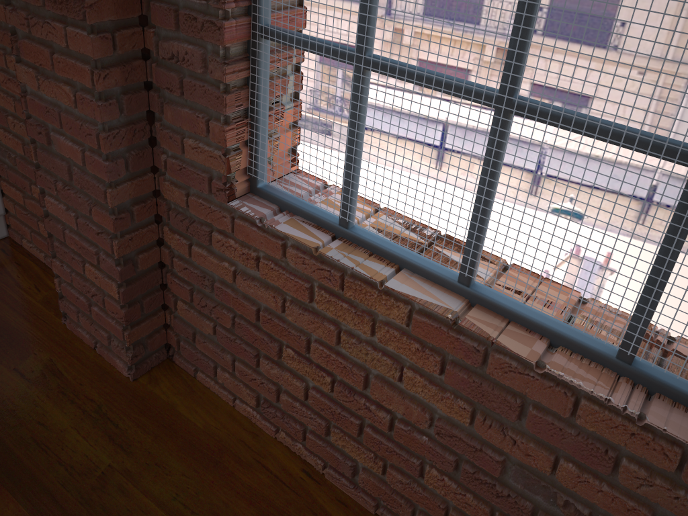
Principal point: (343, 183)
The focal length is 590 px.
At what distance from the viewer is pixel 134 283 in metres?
1.68

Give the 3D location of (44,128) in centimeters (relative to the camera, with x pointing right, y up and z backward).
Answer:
(-81, 15, -161)

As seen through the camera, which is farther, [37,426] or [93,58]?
[37,426]

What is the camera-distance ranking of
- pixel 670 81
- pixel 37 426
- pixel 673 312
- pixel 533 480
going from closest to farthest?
pixel 533 480
pixel 37 426
pixel 670 81
pixel 673 312

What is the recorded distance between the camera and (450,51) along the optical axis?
4599mm

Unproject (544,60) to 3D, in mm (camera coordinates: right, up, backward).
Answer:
(1460, 899, -4304)

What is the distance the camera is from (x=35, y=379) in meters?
1.79

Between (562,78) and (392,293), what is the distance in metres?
3.56

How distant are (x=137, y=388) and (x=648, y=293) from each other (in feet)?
4.78

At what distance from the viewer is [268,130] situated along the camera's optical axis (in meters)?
1.47

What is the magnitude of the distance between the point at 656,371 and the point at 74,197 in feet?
4.74

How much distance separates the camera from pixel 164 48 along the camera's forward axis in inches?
54.5

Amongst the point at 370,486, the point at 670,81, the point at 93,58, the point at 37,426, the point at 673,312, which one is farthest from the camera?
the point at 673,312

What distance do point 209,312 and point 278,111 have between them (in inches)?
24.1

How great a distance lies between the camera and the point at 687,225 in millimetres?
891

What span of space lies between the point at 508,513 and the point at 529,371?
1.26 feet

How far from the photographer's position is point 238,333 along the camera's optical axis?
5.27 ft

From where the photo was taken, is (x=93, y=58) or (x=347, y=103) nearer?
(x=93, y=58)

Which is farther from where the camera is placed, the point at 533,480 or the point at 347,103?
the point at 347,103

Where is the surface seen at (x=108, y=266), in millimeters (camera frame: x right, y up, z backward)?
(-654, -230, -1642)

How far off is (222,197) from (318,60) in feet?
12.8

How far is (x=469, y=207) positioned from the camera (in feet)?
16.6

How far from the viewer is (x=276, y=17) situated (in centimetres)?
135
